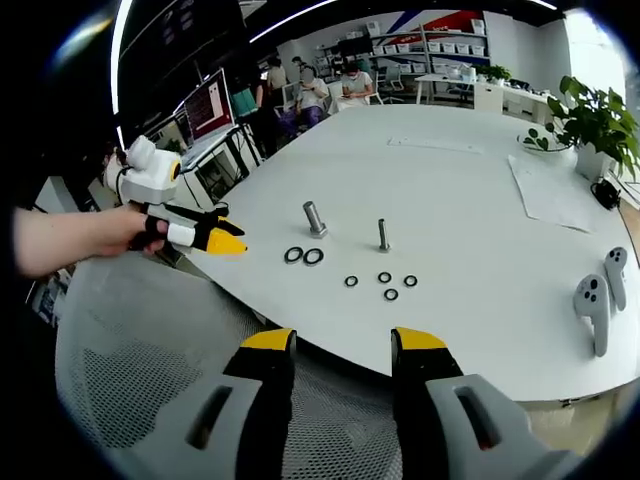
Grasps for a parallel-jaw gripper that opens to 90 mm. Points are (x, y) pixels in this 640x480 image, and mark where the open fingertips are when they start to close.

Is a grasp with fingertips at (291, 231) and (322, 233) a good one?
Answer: No

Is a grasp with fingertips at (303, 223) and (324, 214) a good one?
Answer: Yes

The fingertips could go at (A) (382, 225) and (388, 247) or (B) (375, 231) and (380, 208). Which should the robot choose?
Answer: A

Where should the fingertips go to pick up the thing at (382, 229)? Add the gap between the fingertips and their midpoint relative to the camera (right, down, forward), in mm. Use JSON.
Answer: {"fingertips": [[373, 247], [393, 226]], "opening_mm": 50, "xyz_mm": [70, -1, 305]}

